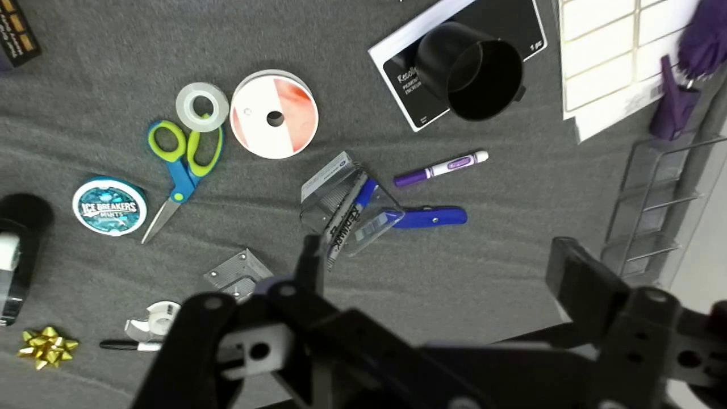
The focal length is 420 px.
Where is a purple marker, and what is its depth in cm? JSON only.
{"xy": [412, 178], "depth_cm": 59.1}
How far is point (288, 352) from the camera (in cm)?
11.6
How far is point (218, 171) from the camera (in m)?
0.53
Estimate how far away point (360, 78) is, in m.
0.50
